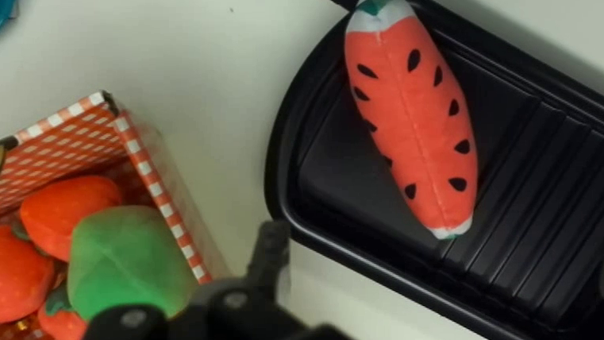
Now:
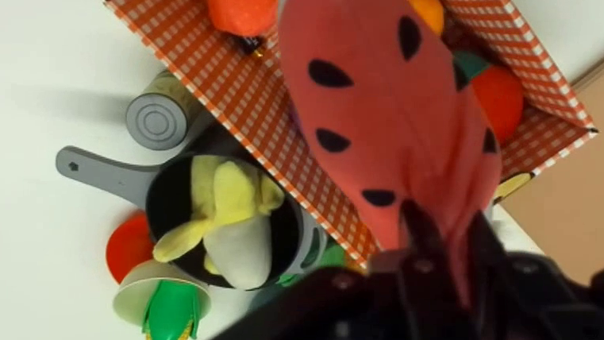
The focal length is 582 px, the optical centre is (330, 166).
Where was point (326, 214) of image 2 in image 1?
out of view
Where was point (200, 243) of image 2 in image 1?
out of view
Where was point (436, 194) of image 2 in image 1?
moved
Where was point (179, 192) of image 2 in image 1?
out of view
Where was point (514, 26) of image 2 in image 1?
out of view
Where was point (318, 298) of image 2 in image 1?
on the gripper
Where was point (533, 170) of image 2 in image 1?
out of view
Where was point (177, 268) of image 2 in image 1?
out of view
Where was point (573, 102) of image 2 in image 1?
out of view
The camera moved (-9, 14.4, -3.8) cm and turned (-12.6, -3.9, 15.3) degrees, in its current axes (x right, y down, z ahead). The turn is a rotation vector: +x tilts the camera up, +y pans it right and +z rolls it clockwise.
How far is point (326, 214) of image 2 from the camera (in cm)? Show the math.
In image 1: out of view, so can't triangulate
Estimated depth ≈ 39.5 cm
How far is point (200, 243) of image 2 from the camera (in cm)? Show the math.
In image 1: out of view, so can't triangulate
Estimated depth ≈ 44.1 cm
